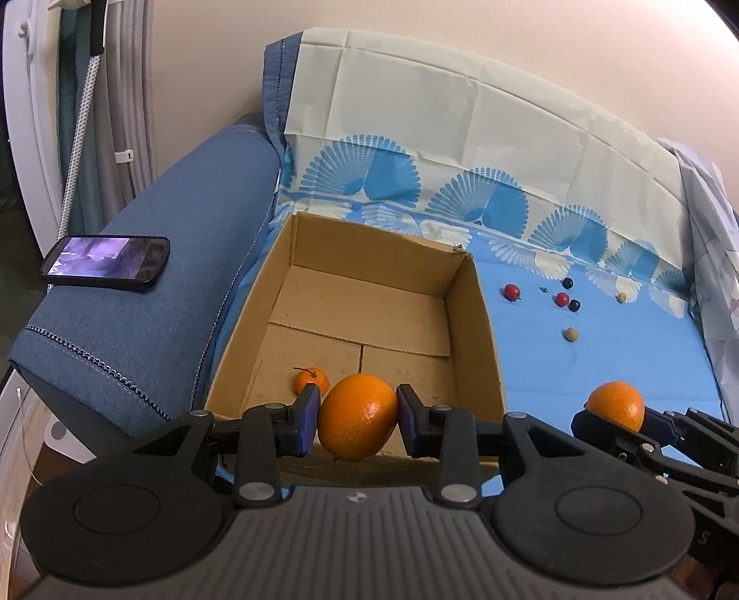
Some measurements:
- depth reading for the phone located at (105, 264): 28.4cm
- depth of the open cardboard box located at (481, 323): 42.1cm
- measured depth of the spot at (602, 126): 63.2cm
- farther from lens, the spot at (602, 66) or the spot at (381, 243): The spot at (602, 66)
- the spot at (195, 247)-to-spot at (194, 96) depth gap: 38.7cm
